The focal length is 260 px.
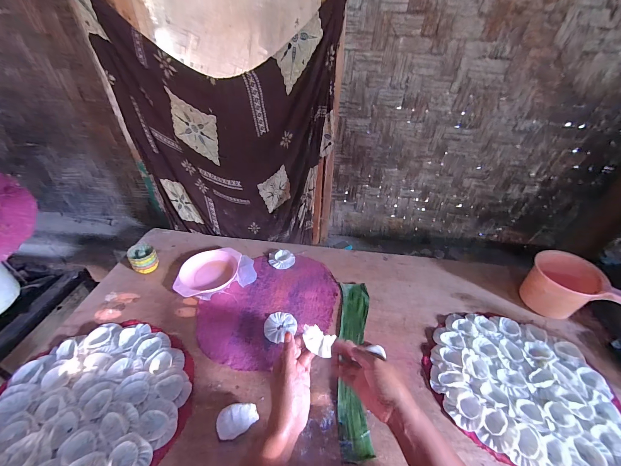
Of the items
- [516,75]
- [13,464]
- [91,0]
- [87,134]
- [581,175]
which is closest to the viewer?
[13,464]

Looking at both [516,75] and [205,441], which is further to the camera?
[516,75]

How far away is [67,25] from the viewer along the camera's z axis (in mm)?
674

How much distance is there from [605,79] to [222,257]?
1.040m

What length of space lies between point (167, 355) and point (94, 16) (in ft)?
2.333

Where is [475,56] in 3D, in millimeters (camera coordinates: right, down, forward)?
(385, -411, 618)

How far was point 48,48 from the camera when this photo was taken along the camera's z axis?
0.711 meters

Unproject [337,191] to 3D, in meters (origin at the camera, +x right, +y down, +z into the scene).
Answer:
(0.093, -0.145, 0.917)

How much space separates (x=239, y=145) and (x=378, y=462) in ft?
2.372

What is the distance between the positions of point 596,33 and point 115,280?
1262 millimetres

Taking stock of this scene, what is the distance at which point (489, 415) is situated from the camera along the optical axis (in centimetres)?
49.0

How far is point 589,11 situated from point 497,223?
572 millimetres

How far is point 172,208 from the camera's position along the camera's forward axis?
83.0cm

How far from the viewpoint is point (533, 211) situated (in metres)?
0.871

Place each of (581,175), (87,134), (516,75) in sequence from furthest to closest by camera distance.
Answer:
(87,134) > (581,175) > (516,75)

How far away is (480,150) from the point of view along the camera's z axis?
771 millimetres

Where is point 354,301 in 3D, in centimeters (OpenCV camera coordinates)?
(11.6, 17.9, 69.1)

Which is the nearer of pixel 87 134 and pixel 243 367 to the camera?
pixel 243 367

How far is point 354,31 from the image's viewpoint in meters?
0.619

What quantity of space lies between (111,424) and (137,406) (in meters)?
0.041

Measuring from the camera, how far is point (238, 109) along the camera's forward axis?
628mm

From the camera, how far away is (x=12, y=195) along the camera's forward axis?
0.655m

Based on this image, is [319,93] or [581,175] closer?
[319,93]
